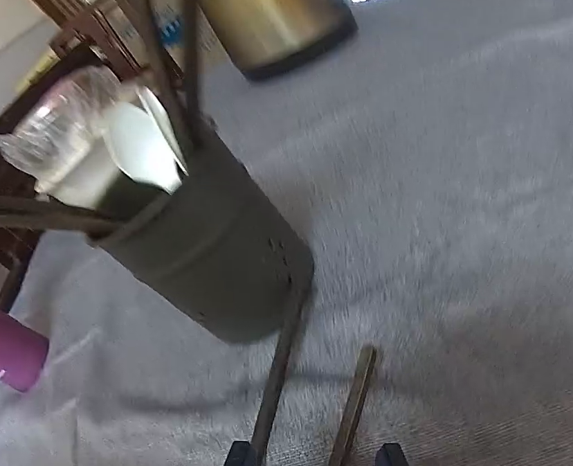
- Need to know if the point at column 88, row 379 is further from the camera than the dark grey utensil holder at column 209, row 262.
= Yes.
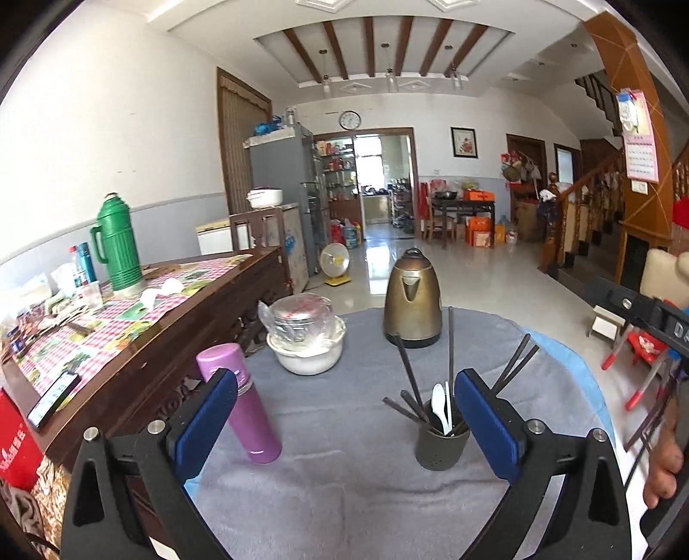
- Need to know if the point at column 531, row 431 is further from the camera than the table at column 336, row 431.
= No.
